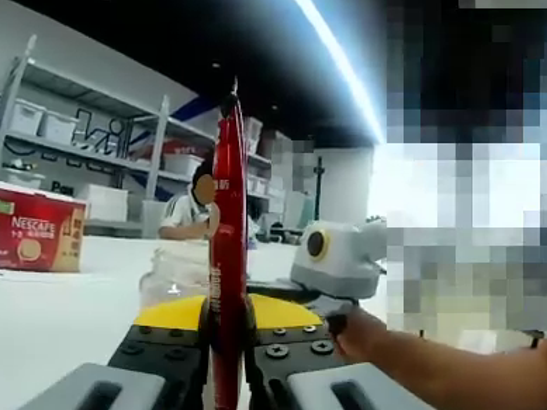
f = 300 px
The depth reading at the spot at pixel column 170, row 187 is 3.39 metres.
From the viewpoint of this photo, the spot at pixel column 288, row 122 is 5.09 metres away.
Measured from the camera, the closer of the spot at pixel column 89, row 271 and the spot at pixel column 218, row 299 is the spot at pixel column 218, row 299.
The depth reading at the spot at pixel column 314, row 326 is 0.09 metres.
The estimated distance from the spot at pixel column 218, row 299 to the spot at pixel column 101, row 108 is 3.13 metres.
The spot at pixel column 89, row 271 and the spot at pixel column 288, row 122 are 4.81 metres apart.
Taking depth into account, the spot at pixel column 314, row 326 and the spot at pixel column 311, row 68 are 3.68 metres apart.
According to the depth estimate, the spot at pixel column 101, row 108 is 2.53 metres from the camera.
